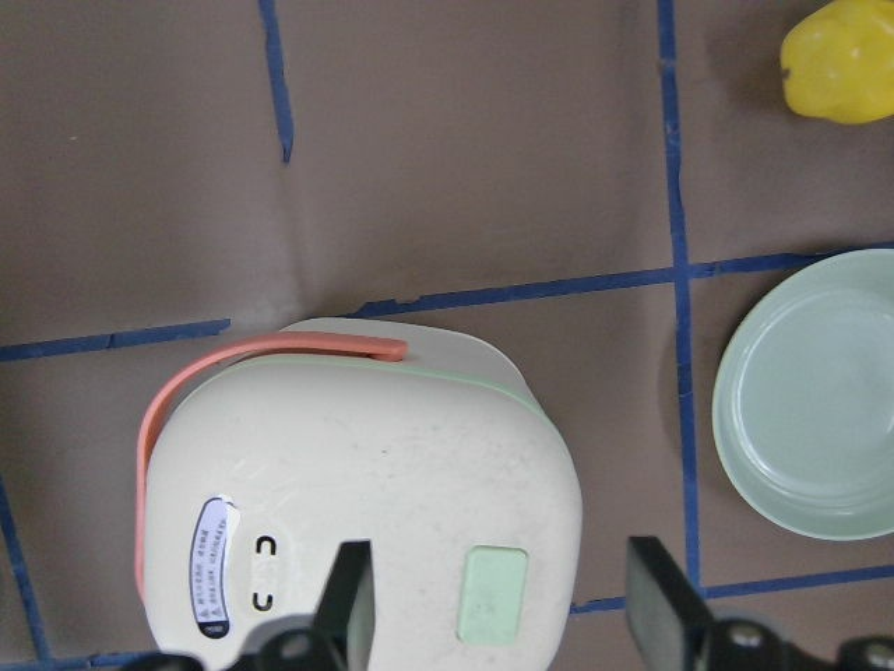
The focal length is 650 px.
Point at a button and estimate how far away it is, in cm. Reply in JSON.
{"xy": [493, 594], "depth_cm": 26.7}
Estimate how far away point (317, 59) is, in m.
0.396
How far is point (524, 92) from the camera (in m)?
0.402
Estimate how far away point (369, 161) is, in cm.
40.8
